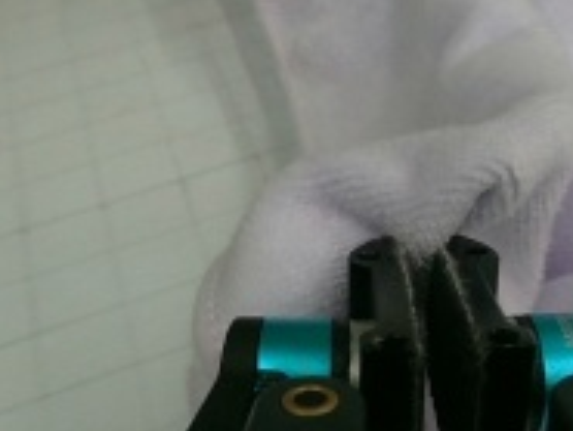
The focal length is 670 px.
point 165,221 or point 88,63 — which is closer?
point 165,221

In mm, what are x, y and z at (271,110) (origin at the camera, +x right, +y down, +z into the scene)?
(-5, -34, 227)

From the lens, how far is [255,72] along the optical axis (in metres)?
0.242

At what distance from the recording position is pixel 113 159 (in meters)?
0.221

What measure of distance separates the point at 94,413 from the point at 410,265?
9.1 centimetres

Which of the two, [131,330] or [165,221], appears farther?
[165,221]

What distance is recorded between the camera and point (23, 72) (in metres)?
0.260

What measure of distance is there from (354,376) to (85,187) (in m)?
0.151

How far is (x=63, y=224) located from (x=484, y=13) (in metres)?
0.132

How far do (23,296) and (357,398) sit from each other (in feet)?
0.468

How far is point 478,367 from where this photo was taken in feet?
0.254

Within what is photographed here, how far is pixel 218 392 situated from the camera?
0.268ft

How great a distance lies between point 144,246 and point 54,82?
0.092 meters

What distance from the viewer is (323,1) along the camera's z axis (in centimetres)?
21.0

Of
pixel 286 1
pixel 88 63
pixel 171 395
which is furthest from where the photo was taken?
pixel 88 63

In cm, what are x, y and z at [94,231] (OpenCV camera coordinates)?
(-5.5, 0.5, 20.1)

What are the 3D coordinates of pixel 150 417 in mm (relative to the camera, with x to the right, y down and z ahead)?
(-32, 48, 159)

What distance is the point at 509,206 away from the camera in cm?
11.3

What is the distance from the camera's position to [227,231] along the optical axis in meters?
0.194

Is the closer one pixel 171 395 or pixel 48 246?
pixel 171 395

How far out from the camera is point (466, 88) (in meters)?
0.158

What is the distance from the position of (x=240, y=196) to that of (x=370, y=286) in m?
0.106

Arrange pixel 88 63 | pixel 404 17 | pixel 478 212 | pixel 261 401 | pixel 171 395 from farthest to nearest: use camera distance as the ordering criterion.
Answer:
pixel 88 63
pixel 404 17
pixel 171 395
pixel 478 212
pixel 261 401
